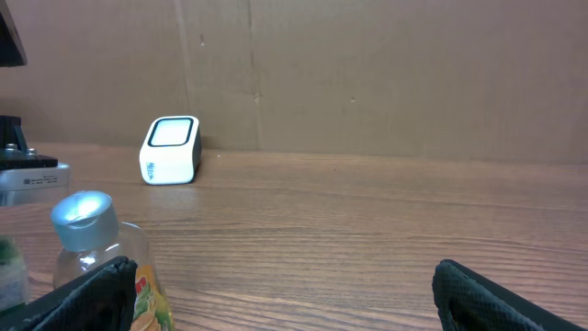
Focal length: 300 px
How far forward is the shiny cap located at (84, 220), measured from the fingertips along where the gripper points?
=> about 71 millimeters
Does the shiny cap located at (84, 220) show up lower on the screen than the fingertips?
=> no
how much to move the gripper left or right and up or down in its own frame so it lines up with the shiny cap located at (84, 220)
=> 121 millimeters left / 31 millimeters down
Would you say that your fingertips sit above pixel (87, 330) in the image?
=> yes
